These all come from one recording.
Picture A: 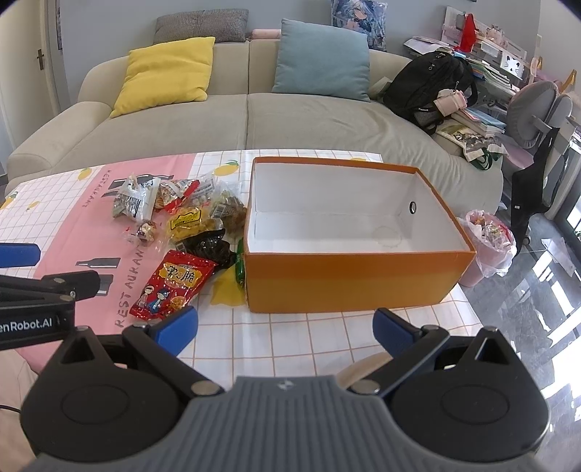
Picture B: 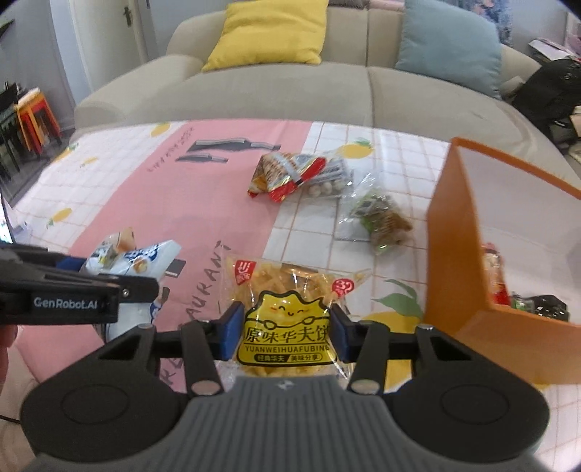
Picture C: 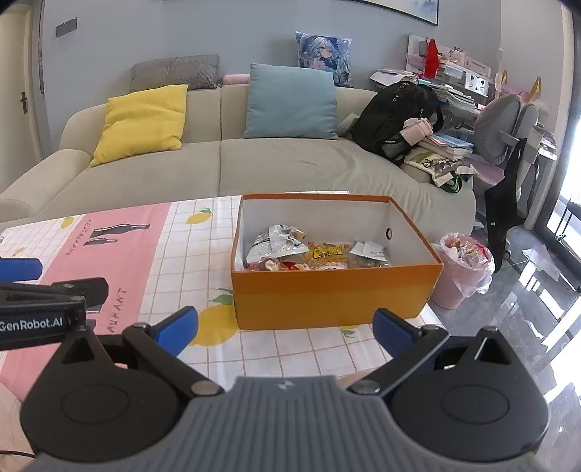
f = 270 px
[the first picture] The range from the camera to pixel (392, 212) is 52 cm.
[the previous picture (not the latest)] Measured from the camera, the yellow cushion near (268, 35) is 80 cm away.
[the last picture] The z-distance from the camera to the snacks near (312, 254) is 48 cm.
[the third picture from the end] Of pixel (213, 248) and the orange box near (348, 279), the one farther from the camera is pixel (213, 248).
